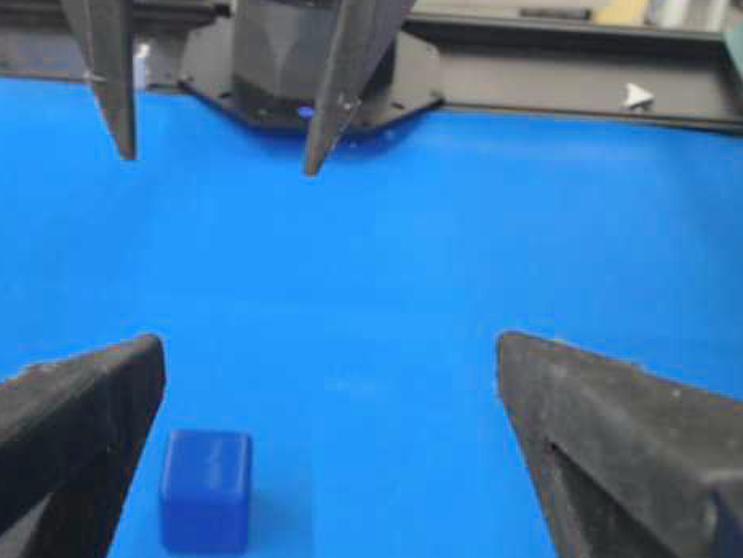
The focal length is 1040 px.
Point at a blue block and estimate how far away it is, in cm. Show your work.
Pixel: (206, 480)
Edge pixels: (202, 552), (207, 432)
Span in pixels = √((207 - 202)² + (552 - 432)²) = 120 px
True span ≈ 5.4 cm
Distance from the camera = focal length · true span / span in pixels = 1040 · 5.4 / 120 = 46.8 cm
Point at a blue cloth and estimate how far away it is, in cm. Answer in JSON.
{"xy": [329, 310], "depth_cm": 59.9}
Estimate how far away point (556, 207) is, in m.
0.69
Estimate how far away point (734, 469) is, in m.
0.09
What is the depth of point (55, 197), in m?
0.66
